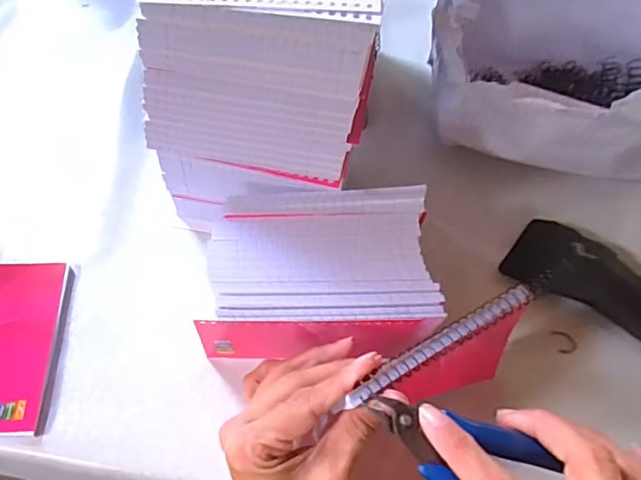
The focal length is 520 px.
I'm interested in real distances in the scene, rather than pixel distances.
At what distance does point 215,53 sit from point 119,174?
0.687 ft

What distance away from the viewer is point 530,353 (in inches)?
15.49

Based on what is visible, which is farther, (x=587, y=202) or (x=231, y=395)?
(x=587, y=202)

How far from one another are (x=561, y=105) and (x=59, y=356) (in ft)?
1.25

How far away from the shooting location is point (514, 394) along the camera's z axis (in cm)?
37.5

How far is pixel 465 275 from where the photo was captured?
417 millimetres

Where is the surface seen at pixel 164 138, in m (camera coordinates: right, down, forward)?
(-0.106, -0.068, 0.335)

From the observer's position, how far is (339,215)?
34.8cm

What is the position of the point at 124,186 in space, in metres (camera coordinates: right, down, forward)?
(-0.178, -0.048, 0.444)

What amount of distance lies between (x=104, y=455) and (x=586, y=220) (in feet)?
1.31

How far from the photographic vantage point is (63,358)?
35.8cm

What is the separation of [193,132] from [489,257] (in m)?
0.24

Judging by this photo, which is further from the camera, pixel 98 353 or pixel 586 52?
pixel 586 52

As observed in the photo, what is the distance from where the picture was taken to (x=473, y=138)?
44.9cm

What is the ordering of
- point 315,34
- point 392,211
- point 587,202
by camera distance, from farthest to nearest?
1. point 587,202
2. point 392,211
3. point 315,34

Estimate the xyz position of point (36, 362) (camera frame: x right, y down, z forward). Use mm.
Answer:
(-205, 89, 349)

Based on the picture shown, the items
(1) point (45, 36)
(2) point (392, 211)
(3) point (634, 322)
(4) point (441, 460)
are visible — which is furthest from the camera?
(1) point (45, 36)

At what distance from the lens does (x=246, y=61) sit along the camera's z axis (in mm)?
293

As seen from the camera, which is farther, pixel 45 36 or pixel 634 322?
pixel 45 36

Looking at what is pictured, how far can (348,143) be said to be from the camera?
1.056 ft

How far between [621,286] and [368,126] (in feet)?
0.75

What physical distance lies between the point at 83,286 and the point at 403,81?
0.35m

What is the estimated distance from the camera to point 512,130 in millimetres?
421
